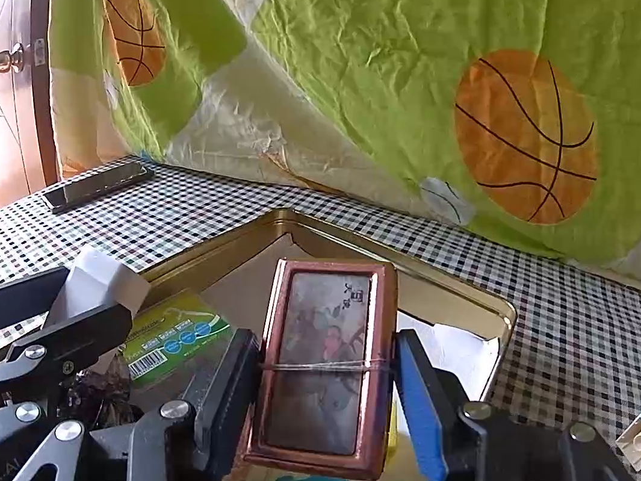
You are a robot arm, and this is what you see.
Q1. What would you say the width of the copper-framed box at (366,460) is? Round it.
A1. approximately 0.04 meters

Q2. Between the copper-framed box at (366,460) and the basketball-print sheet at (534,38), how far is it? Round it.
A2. approximately 0.34 meters

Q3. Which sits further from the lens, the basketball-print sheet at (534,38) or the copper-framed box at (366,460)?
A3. the basketball-print sheet

